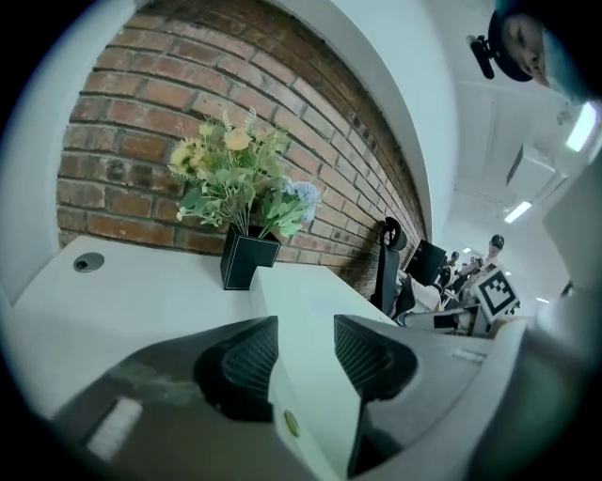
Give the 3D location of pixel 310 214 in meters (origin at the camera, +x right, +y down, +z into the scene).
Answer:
(0.014, -0.070, 0.352)

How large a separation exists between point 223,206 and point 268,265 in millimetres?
138

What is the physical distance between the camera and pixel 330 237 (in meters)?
0.558

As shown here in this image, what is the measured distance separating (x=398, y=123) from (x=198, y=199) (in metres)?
0.698

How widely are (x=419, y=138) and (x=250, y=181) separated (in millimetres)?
674

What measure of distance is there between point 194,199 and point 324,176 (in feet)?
1.183

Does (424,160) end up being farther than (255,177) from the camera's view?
Yes

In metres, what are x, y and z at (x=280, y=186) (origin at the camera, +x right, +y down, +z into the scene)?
(-0.051, -0.118, 0.284)

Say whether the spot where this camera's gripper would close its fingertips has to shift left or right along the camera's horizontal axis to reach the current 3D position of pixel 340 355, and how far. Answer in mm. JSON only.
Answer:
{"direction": "right", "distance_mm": 18}

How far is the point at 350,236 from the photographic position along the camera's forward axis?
0.637 metres

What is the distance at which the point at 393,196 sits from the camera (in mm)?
742

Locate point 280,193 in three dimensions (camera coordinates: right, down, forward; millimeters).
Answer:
(-53, -104, 294)

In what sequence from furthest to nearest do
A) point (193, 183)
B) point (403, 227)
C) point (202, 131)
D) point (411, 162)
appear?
point (403, 227), point (411, 162), point (193, 183), point (202, 131)

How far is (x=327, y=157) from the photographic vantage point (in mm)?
398

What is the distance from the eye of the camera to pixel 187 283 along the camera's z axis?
21.1 cm

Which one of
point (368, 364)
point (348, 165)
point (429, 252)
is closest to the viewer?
point (368, 364)

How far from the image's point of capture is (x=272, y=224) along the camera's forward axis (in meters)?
0.297

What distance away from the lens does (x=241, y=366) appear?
53mm

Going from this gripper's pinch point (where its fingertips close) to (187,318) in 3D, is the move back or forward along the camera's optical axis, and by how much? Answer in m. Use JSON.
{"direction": "forward", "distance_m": 0.046}

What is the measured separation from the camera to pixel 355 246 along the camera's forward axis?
0.698 meters

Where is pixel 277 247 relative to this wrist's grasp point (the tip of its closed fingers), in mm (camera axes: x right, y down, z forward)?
(-62, -43, 156)

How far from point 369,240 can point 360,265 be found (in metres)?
0.166

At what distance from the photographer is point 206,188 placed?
7.61 inches

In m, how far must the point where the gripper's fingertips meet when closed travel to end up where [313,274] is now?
0.386

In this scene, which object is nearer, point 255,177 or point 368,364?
point 368,364

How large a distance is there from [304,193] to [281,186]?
0.056 m

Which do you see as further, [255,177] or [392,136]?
[392,136]
